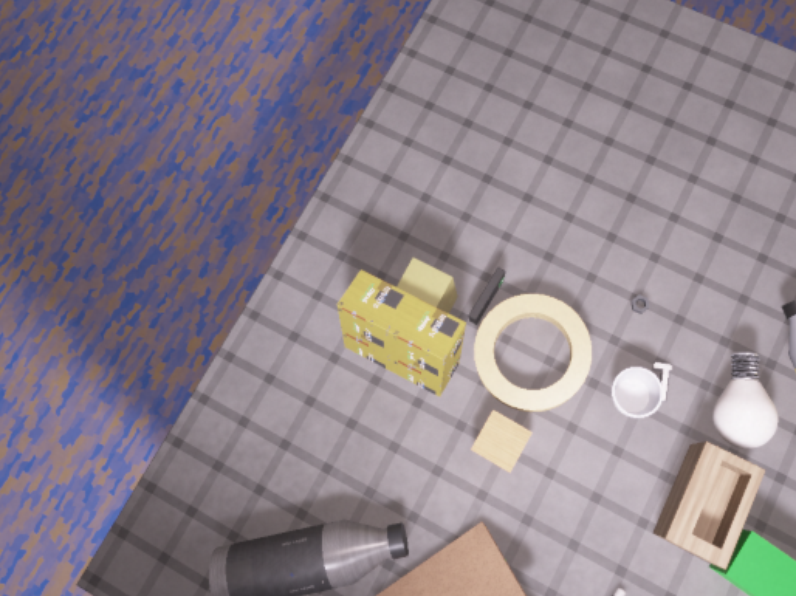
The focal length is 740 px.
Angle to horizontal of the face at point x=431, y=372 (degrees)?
75
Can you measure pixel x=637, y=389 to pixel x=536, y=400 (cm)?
10.1
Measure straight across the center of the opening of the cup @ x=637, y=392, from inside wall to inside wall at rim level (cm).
4.3
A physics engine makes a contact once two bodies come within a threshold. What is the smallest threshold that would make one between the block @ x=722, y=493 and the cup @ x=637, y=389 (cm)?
4.7
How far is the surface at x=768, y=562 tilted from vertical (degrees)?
90
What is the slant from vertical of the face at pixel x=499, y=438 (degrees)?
90
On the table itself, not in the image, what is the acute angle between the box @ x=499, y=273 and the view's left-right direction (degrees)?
58
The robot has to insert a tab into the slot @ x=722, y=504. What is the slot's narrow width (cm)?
2.7
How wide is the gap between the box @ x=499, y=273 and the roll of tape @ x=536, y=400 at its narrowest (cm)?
0.6
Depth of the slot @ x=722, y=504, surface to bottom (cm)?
3.5
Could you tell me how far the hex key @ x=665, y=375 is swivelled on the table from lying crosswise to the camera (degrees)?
78
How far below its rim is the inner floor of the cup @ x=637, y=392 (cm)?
3.1
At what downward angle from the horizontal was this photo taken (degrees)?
74
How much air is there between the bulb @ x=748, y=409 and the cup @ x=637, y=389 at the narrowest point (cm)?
5.0
